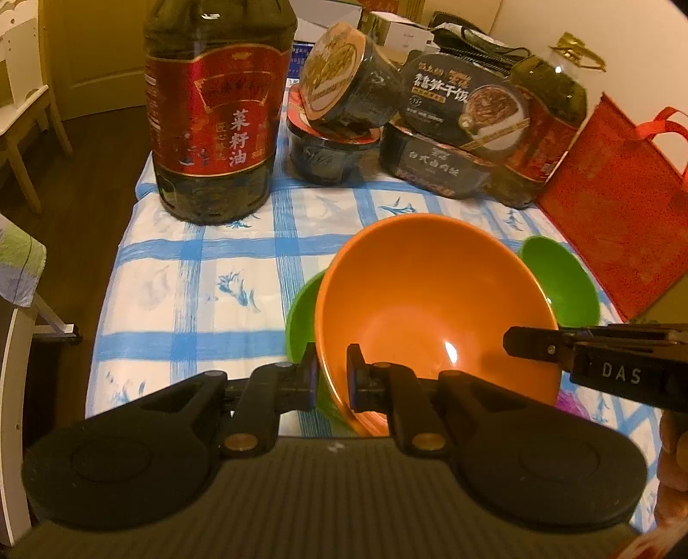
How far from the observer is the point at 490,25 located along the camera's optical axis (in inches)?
47.38

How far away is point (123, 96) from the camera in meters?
1.229

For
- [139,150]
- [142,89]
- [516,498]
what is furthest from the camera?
[142,89]

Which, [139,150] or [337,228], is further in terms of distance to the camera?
[139,150]

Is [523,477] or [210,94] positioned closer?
[523,477]

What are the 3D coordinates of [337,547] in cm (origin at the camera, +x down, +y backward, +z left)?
(4.1, -3.4, 0.0)

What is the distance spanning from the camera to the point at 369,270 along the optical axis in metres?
0.190

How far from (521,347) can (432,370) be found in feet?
0.214

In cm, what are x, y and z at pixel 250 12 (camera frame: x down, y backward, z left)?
(-21.7, -19.5, 7.2)

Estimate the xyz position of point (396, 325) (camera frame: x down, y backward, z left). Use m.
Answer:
(0.036, -0.212, -0.041)

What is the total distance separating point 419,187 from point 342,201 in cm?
14.4

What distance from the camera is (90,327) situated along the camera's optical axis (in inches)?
26.78

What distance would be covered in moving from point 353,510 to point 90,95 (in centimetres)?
198.9

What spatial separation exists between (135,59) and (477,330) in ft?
5.903

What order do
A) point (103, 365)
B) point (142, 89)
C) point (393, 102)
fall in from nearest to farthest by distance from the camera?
point (103, 365) < point (393, 102) < point (142, 89)

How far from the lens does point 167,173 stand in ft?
1.002

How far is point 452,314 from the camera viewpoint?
0.213 metres

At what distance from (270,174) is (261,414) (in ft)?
1.150

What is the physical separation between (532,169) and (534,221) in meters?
0.108

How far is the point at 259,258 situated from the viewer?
1.130 feet

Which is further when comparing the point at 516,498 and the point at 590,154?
the point at 590,154

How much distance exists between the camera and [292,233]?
37.5cm

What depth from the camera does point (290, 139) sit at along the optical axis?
0.404 m
